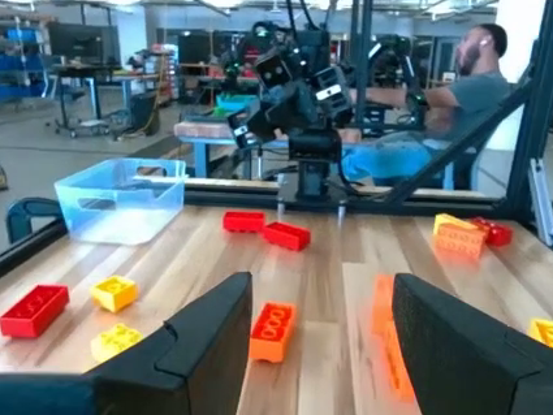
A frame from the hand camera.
Input: Does pushing the gripper 10 centimeters ahead make its fingertips undershoot the red block at pixel column 33, row 314?
Output: Yes.
Input: Compared to the yellow-orange block at pixel column 116, row 289, does the red block at pixel column 33, row 314 lie to the left or the right in this wrist-camera image?
Output: Left.
Input: Which way along the image's horizontal axis does the orange block at pixel column 272, row 329 need to go to meet the yellow-orange block at pixel column 116, row 289? Reply with left or right.
Output: Left.
Input: If we drive the gripper forward 30 centimeters, do the fingertips go past the point where they'd be even with the orange block at pixel column 272, row 329?
Output: Yes.
